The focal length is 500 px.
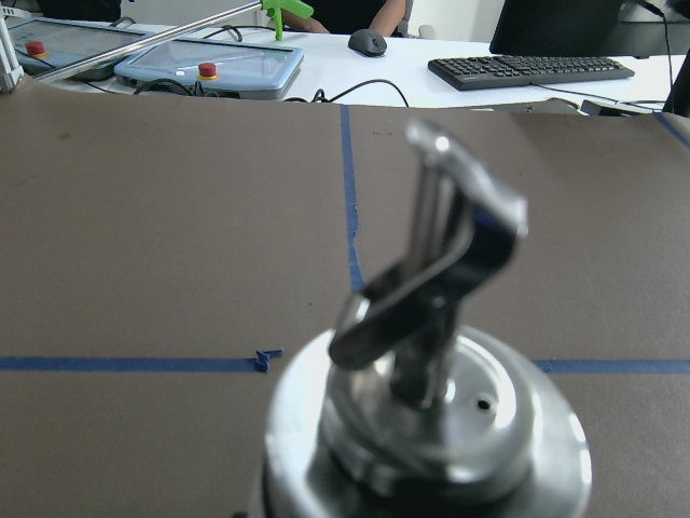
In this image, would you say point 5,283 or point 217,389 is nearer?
point 217,389

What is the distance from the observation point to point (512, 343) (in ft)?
1.055

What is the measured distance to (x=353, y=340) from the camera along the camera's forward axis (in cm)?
14.8

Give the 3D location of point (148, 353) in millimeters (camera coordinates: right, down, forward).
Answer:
(-117, 57, 295)

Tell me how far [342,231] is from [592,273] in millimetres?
197

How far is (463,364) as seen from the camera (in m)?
0.167

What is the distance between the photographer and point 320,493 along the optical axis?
0.148m

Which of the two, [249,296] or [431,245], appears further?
[249,296]

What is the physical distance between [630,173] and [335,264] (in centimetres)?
35.2

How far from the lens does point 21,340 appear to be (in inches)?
11.63

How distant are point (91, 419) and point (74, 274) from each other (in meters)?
0.124

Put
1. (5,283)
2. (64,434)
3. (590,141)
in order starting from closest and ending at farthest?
(64,434) → (5,283) → (590,141)

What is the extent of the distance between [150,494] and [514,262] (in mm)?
292

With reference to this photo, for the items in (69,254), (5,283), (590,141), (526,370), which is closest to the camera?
(526,370)

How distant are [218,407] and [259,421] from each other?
2.5cm

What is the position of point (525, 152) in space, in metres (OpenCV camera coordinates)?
(0.195, -0.114, 0.542)

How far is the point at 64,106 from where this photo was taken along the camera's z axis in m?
0.554

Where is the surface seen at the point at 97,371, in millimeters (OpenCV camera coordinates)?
(-141, 65, 282)

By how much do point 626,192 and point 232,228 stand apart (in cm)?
38.0

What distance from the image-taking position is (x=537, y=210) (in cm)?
45.0

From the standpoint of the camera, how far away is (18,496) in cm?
22.6

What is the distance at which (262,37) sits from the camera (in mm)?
1117
